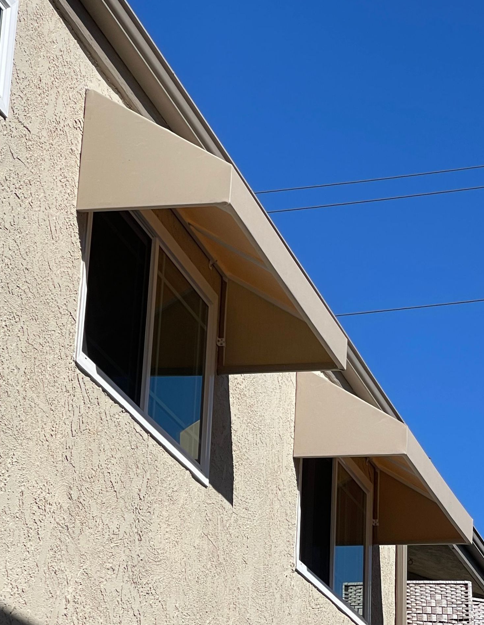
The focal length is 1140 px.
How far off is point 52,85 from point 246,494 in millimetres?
3492

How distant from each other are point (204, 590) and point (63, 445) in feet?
6.59

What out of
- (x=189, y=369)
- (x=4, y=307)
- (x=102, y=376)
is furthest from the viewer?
(x=189, y=369)

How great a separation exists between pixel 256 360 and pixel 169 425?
0.97m

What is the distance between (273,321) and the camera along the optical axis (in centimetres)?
786

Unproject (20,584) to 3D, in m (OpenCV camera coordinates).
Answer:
(-1.00, 1.23, 5.19)

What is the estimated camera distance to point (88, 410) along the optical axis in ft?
19.6

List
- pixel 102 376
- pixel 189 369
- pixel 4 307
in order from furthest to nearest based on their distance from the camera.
1. pixel 189 369
2. pixel 102 376
3. pixel 4 307

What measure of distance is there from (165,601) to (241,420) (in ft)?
6.40

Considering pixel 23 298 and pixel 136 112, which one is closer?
pixel 23 298

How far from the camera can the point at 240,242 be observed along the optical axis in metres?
7.11

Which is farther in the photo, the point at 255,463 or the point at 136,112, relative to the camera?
the point at 255,463

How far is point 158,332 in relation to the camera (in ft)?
23.0

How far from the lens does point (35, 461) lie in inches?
213

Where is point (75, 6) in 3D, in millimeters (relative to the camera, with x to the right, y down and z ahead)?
(-922, -1692, 6315)

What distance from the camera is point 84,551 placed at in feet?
19.0

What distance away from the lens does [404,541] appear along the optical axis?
11335 mm

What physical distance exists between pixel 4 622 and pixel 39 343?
132 centimetres

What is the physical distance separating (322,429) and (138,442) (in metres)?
3.20

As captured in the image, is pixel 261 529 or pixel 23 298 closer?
pixel 23 298

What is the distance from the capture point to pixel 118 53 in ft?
22.3

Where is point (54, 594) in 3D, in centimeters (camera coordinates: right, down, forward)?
(-89, 135, 548)

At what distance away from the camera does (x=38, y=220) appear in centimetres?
570
